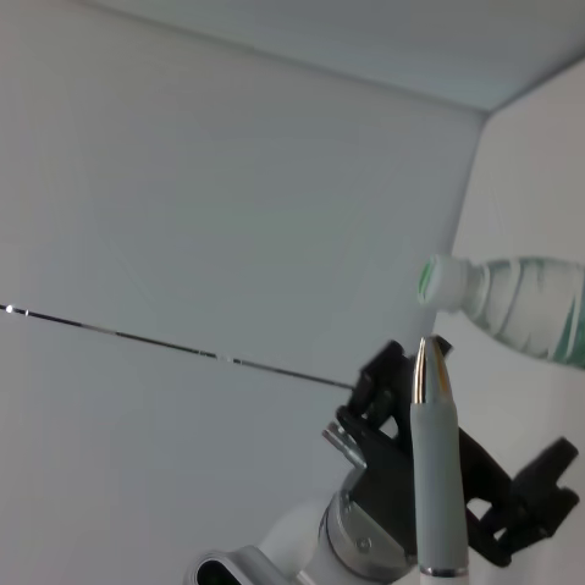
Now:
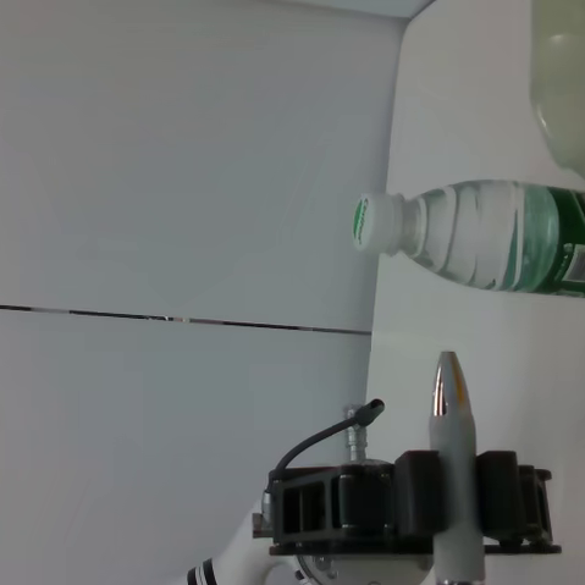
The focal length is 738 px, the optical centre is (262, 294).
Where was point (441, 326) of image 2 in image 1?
[487, 402]
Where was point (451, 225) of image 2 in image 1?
[511, 293]
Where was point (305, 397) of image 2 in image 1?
[342, 456]
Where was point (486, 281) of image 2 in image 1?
[539, 350]
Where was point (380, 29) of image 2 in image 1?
[462, 117]
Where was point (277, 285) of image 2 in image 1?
[331, 342]
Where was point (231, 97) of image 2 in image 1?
[313, 160]
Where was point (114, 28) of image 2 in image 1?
[216, 85]
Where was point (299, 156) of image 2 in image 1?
[369, 223]
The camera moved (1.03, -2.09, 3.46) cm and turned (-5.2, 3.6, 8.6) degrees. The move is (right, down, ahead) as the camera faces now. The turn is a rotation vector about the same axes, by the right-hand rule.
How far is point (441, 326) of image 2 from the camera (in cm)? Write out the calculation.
Match in image 1: (487, 402)
Lens distortion: small
Without the rotation = (487, 402) rotated by (5.2, -3.6, -8.6) degrees = (444, 303)
Shift in y = 303 - 326 = -23 px
Pixels from centre = 303 - 294 = 9 px
Depth = (focal length * move down - pixels from centre * move ahead) / shift = (738 * (-2.09) - 9 * 3.46) / (-23) = (-1542.42 - 31.14) / (-23) = -1573.56 / (-23) = 68.4 cm
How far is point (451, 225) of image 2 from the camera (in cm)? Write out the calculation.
Match in image 1: (511, 293)
Lens distortion: small
Without the rotation = (511, 293) rotated by (5.2, -3.6, -8.6) degrees = (454, 193)
Shift in y = 193 - 225 = -32 px
Pixels from centre = 193 - 294 = -101 px
Depth = (focal length * move down - pixels from centre * move ahead) / shift = (738 * (-2.09) - (-101) * 3.46) / (-32) = (-1542.42 - (-349.46)) / (-32) = -1192.96 / (-32) = 37.3 cm
